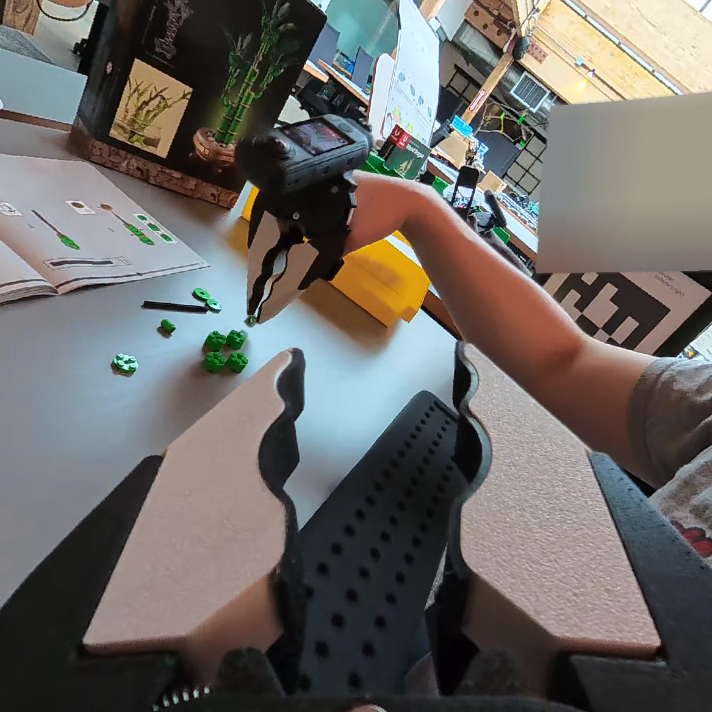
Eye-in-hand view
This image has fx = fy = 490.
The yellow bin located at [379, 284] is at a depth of 28 inches.
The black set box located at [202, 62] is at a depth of 23 inches.
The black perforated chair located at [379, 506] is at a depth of 15 inches.
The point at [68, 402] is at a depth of 12 inches.
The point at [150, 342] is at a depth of 16 inches.
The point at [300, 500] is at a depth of 14 inches.
